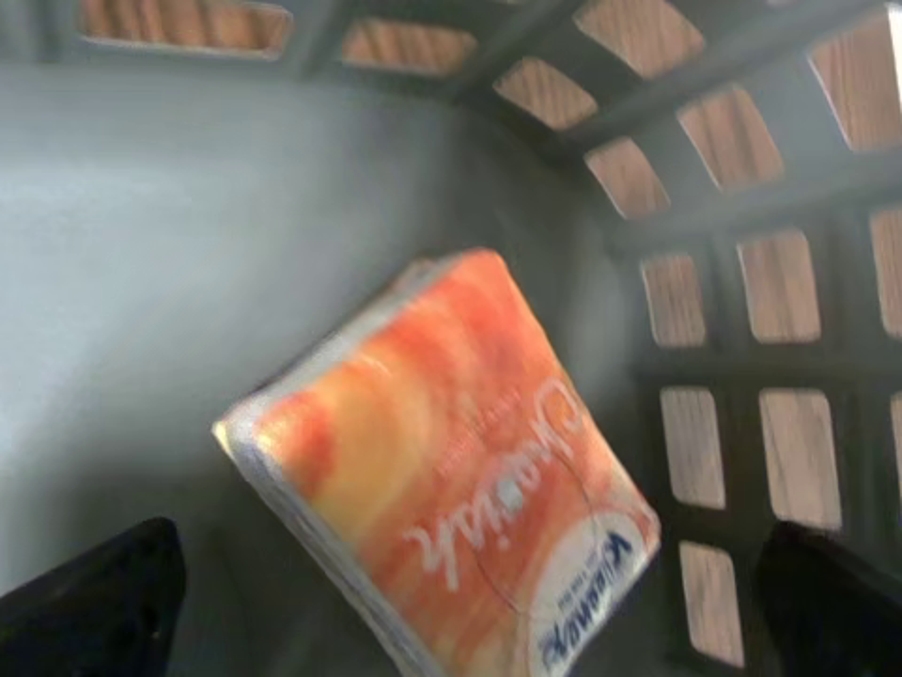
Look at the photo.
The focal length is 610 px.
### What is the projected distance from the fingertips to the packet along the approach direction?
The packet is 0.9 cm ahead.

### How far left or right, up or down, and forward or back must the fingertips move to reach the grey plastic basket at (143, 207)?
It's 5.2 cm to the left, 4.8 cm up and 2.8 cm forward.

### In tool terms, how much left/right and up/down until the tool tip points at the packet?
Slide 0.7 cm to the left and 1.4 cm up.

